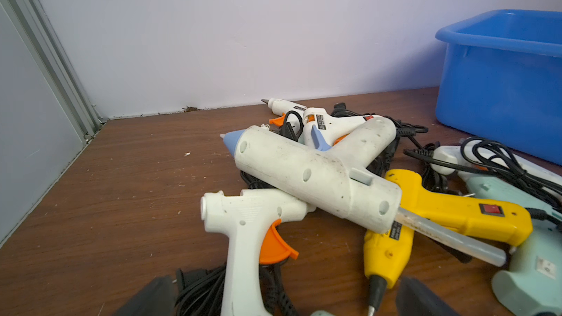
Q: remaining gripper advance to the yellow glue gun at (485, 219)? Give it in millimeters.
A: Roughly 86 mm.
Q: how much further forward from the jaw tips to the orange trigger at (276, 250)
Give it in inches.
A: Still 2.4 in.
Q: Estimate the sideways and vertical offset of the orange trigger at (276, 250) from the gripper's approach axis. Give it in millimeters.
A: The sideways and vertical offset from the gripper's axis to the orange trigger at (276, 250) is 3 mm to the left and 54 mm down.
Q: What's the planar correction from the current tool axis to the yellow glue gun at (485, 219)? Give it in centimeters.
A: It's 17.1 cm to the right and 4.8 cm down in the gripper's frame.
